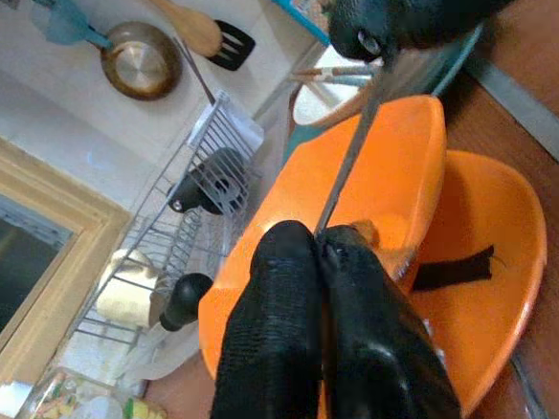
Input: distance from camera to the point at <137, 123>?
Output: 78.9 cm.
Input: Please tell me the depth of the point at <347, 19> as seen from the camera.
Output: 8.4 cm.
Input: Which of the point at <507, 144> and the point at <162, 345> is the camera farther from?
Output: The point at <162, 345>.
Input: distance from camera to the point at <159, 380>?
Output: 46.6 cm.
Input: Of the point at <161, 340> and the point at <244, 166>, which lies nearer to the camera?
Output: The point at <161, 340>.
